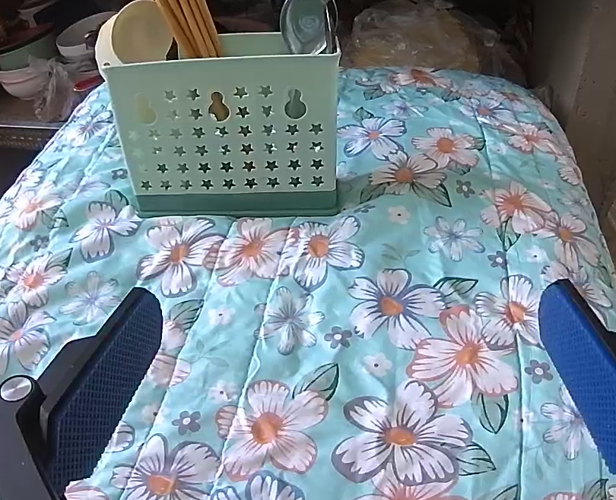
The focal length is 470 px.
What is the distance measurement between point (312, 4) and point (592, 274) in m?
0.308

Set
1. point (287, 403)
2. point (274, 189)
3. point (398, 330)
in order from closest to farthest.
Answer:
point (287, 403)
point (398, 330)
point (274, 189)

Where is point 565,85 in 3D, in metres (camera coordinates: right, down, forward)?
(0.367, -0.223, 0.563)

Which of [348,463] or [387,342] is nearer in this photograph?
[348,463]

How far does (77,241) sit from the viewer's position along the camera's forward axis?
37.6cm

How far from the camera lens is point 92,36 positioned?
62.5cm

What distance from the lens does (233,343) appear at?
31.6 centimetres

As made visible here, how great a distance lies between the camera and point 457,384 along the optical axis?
0.280 meters

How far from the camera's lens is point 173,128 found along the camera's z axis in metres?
0.347

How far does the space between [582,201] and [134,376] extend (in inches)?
16.43

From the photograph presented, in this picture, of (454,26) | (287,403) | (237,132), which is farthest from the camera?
(454,26)

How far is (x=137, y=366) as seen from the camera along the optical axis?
4.03 inches

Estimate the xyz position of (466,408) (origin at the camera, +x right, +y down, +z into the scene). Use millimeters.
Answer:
(95, 102, 269)

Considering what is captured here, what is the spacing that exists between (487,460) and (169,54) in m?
0.397

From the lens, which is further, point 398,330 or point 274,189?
point 274,189

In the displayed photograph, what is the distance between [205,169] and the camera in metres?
0.377

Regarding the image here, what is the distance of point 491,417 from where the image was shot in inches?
10.26

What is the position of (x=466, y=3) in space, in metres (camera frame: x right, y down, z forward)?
(0.309, -0.475, 0.783)

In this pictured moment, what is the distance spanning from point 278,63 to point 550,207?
0.863ft

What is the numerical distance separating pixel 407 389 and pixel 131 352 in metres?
0.220

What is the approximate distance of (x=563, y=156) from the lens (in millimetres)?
434

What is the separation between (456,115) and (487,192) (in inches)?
5.34

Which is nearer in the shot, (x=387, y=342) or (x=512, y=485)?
(x=512, y=485)
